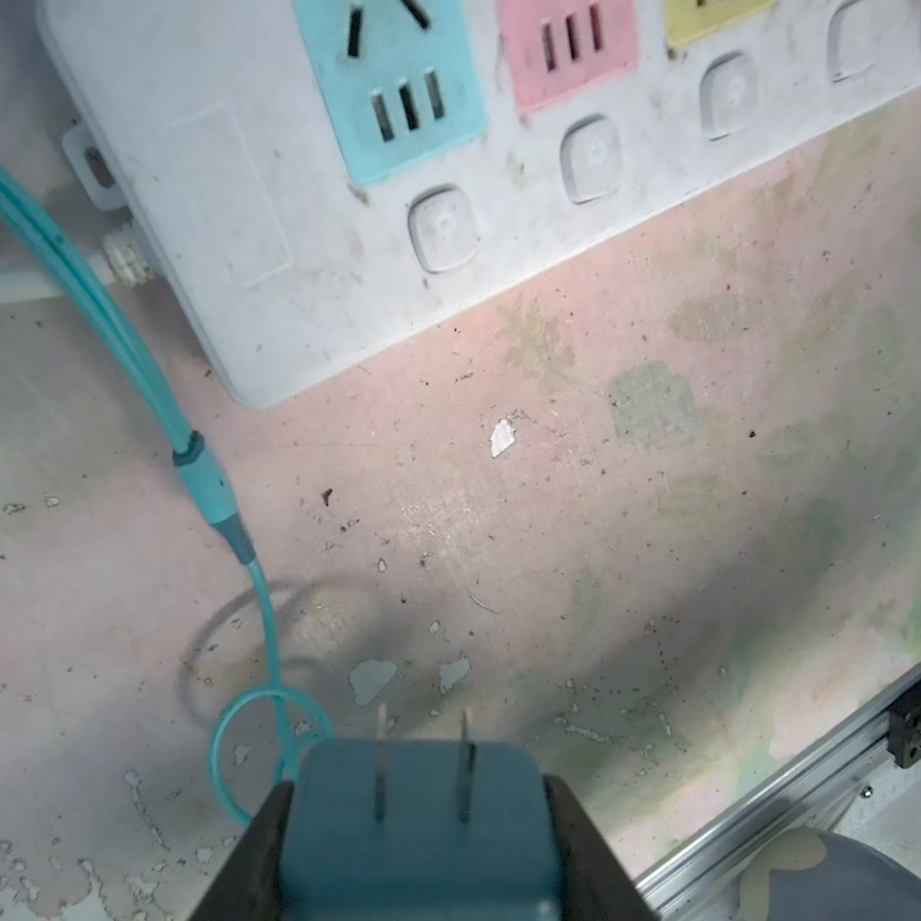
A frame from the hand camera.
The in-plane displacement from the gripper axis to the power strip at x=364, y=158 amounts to 1.1 cm left and 9.8 cm up.
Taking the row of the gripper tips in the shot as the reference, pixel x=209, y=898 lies below it.
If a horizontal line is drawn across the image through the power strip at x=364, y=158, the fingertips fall below it.
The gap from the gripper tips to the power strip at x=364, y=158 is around 11.7 cm.
